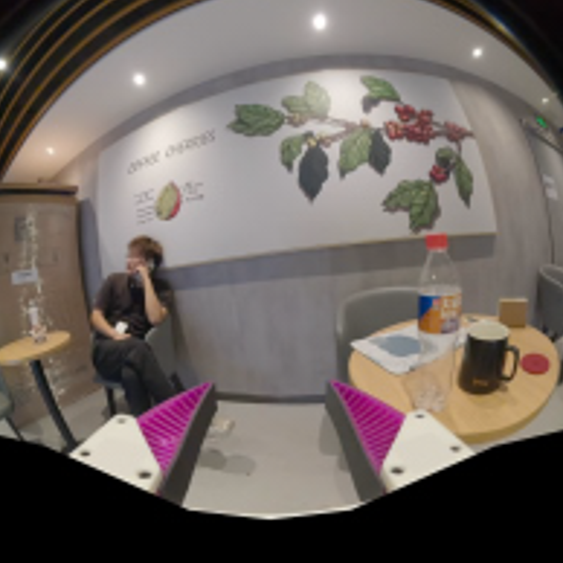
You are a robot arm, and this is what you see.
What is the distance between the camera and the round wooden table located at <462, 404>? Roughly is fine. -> 0.3 m
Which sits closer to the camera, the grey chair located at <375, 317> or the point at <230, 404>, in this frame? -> the grey chair located at <375, 317>
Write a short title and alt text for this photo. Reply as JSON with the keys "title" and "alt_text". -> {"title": "A Quiet Corner of the Café", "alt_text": "A wide-angle view of a café with a seated person on the left, a round table holding a bottle and a mug on the right, and a large plant illustration on the wall."}
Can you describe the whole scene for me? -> This is a café-style room with grey walls, ceiling spotlights and a large picture of a branch with leaves and berries. Someone in dark clothes sits with crossed legs near a small table on the left, while a round wooden table on the right holds a bottle, a dark mug, a clear cup and a few other items. Two gripper fingers with bright magenta ribbed inner faces reach in from the bottom of the view.
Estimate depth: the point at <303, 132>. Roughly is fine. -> 1.3 m
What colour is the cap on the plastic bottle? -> The bottle cap is red.
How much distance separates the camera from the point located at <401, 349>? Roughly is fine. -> 0.5 m
